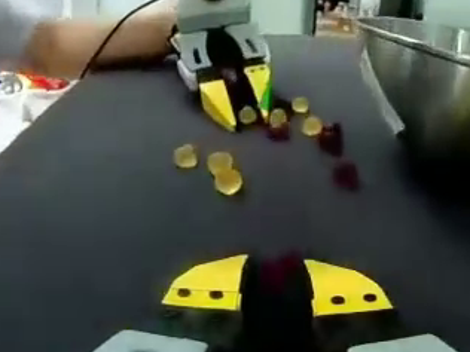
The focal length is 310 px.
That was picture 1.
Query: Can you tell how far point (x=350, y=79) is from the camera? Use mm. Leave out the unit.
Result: 360
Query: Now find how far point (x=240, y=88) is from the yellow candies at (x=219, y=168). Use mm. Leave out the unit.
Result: 108
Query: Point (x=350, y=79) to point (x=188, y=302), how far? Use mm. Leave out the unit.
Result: 353
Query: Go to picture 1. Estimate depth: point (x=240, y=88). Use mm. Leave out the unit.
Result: 267
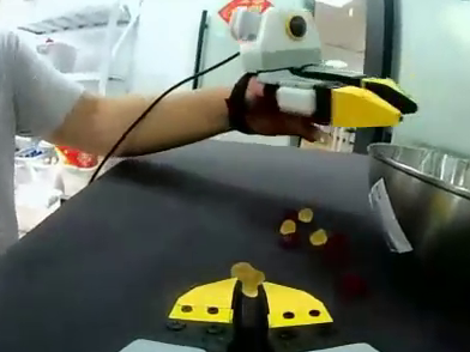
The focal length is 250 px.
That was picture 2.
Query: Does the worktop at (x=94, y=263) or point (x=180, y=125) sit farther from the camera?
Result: point (x=180, y=125)
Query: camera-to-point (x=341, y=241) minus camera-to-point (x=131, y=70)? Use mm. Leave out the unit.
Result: -1556
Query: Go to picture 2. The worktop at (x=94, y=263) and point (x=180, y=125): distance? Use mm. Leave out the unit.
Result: 223
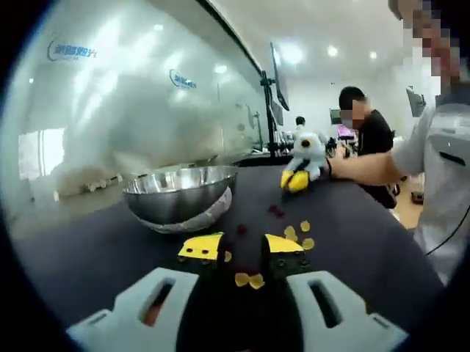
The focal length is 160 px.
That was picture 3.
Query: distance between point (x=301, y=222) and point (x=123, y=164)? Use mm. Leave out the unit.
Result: 628
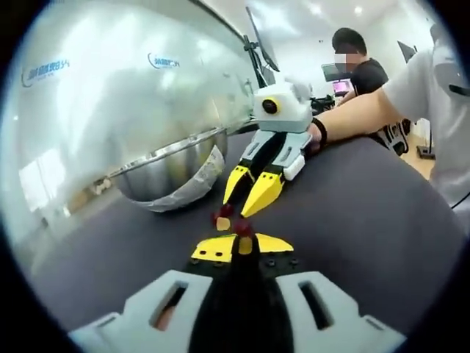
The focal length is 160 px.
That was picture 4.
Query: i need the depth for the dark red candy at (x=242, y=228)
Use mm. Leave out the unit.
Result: 129
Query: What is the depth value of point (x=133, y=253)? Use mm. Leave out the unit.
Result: 143
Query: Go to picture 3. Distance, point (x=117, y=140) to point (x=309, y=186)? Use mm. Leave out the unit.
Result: 688
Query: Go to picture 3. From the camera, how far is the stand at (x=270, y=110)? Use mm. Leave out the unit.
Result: 1109
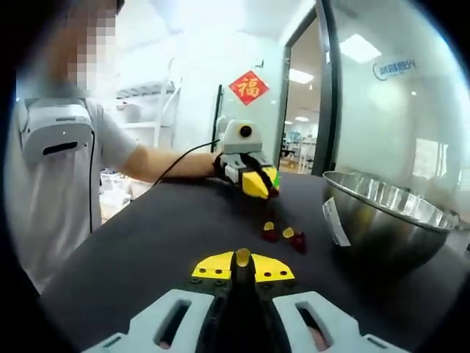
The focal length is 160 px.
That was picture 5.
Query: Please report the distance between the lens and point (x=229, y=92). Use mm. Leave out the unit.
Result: 1598
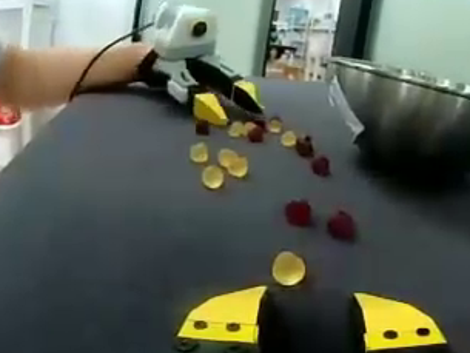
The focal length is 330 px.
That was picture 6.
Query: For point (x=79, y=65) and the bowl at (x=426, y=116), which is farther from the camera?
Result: point (x=79, y=65)
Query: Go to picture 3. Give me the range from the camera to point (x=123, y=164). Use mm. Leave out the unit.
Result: 490
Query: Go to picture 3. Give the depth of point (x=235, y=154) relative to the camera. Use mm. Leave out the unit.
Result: 1543
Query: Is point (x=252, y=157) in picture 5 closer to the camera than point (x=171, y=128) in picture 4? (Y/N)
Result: Y
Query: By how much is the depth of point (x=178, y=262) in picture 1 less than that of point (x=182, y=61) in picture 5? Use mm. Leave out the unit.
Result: 1416
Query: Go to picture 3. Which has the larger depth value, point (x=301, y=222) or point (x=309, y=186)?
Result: point (x=309, y=186)
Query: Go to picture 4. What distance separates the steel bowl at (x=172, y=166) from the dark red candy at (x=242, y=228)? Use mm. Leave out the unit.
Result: 92
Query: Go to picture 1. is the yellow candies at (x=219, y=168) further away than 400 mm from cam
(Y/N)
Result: N
